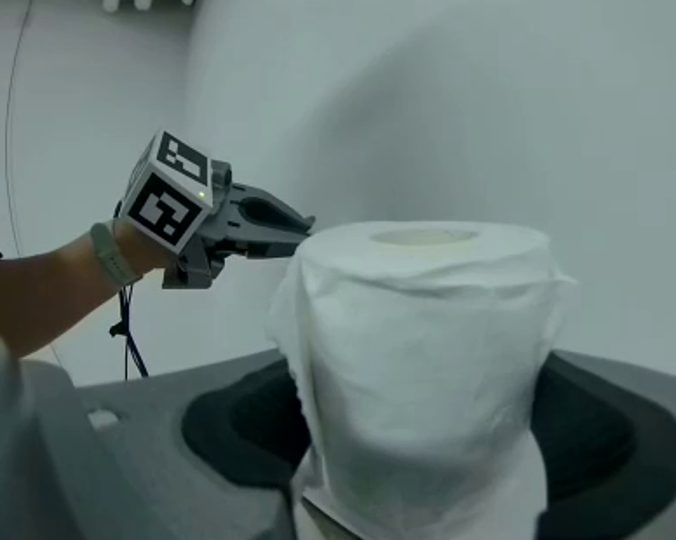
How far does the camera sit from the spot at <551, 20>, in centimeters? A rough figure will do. Its depth is about 12 cm.
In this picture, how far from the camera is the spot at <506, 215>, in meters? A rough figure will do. Roughly 0.21 m from the viewpoint.
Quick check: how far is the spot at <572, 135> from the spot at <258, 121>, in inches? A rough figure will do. My estimate is 23 in.
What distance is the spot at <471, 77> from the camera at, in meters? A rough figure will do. Roughly 0.20 m.
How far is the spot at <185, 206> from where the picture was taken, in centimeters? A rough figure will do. Maybe 23 cm.
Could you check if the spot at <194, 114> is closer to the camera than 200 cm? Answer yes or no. yes
